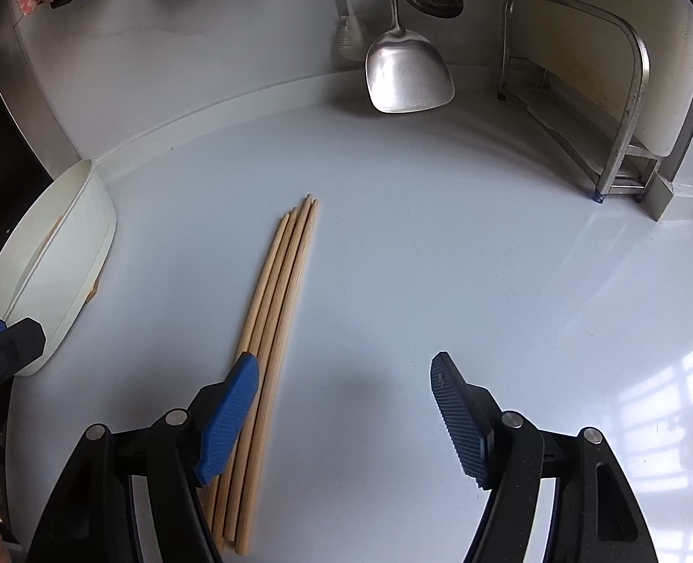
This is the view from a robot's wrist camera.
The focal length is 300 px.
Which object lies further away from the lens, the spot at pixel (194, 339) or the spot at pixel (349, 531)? the spot at pixel (194, 339)
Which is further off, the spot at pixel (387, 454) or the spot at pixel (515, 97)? the spot at pixel (515, 97)
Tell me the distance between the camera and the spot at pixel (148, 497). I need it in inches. 4.6 inches
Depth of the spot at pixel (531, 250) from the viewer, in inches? 6.9 inches
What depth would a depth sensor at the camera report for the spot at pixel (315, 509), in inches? 4.5 inches
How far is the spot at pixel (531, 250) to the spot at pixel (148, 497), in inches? 11.7 inches
